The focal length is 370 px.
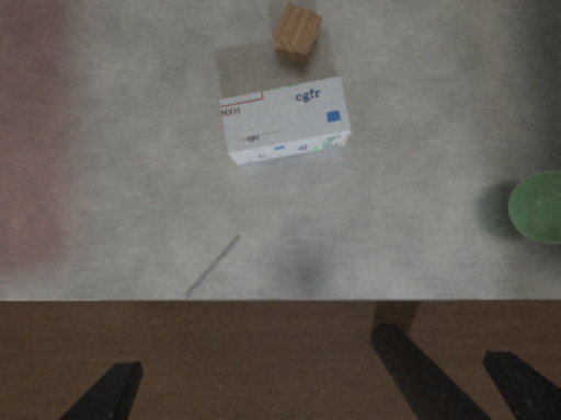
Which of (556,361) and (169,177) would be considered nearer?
(169,177)

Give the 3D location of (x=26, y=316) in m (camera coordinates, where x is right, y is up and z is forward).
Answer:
(-0.724, -0.305, 1.063)

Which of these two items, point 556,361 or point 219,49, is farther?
point 556,361

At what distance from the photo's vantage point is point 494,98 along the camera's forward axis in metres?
0.38

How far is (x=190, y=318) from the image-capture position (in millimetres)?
1039

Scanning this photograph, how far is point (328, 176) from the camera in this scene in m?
0.39

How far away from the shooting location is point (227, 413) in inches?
40.13

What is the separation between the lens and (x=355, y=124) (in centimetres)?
38.6

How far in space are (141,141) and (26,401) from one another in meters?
1.06

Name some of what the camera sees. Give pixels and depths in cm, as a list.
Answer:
- box (286, 120): 33.3 cm
- cube (297, 34): 35.8 cm
- ball (538, 207): 31.8 cm

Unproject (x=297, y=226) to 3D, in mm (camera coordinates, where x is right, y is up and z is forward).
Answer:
(17, -17, 384)

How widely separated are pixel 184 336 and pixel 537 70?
97.8 centimetres

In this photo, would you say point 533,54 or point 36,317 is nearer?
point 533,54

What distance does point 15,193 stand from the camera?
0.40 m

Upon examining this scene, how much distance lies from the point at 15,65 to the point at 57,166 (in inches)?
4.89

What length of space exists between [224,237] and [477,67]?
0.32 metres

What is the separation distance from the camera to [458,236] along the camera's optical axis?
0.38 m

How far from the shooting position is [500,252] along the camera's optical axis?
0.37 meters
